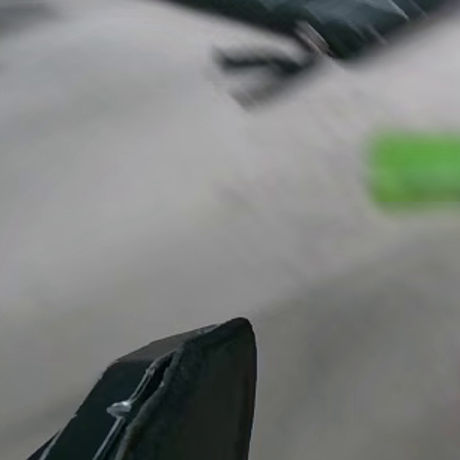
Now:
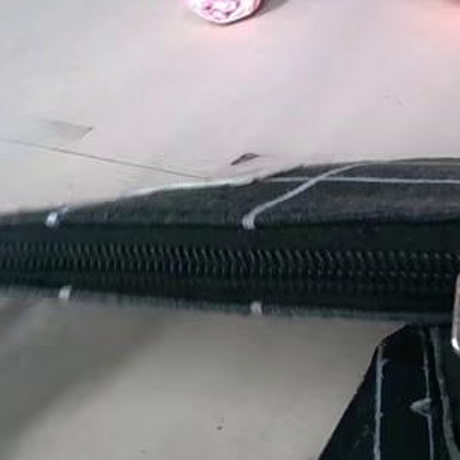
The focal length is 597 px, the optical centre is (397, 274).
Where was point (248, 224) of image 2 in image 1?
moved
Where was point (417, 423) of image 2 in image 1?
on the gripper
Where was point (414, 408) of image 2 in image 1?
on the gripper
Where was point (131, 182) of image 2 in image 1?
out of view
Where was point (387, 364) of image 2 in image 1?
on the gripper
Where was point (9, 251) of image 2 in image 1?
out of view
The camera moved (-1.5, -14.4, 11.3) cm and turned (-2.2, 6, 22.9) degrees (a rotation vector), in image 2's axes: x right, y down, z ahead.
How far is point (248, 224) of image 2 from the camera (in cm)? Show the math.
In image 1: it moved, so can't triangulate
Depth by eye: about 9.2 cm
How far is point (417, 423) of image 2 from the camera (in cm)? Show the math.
In image 1: it moves with the camera, so can't triangulate
Depth by eye: about 6.5 cm
